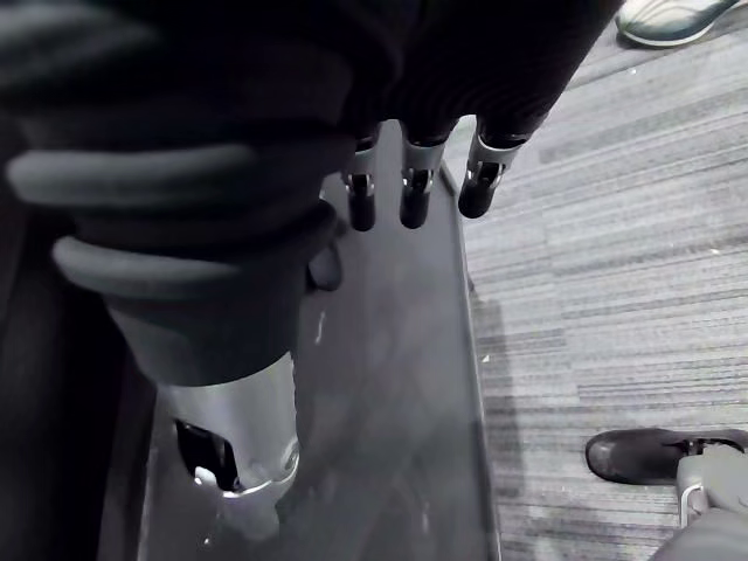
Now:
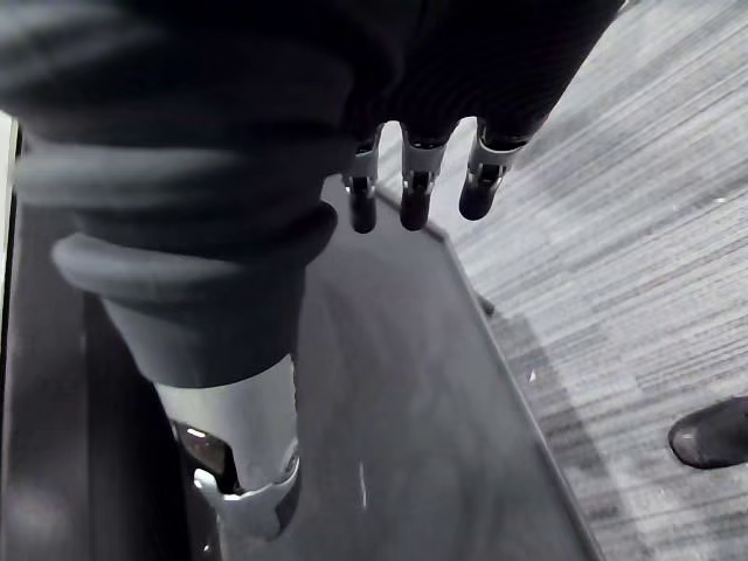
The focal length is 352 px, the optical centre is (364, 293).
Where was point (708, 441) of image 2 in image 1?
[621, 458]
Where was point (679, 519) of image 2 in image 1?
[569, 515]
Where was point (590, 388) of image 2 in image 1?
[534, 383]
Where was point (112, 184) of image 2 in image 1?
on the gripper
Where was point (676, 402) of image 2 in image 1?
[605, 417]
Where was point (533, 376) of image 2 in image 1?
[487, 359]
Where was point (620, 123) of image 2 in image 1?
[654, 149]
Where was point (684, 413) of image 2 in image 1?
[608, 428]
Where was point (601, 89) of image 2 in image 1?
[650, 110]
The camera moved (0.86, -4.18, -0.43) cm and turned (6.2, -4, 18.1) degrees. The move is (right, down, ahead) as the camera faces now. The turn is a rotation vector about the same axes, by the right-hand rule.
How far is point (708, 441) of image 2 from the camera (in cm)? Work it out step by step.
In image 1: (621, 458)
Lens distortion: too large to triangulate
Depth: about 46.2 cm
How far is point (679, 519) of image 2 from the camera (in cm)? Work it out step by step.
In image 1: (569, 515)
Lens distortion: too large to triangulate
Depth: about 48.1 cm
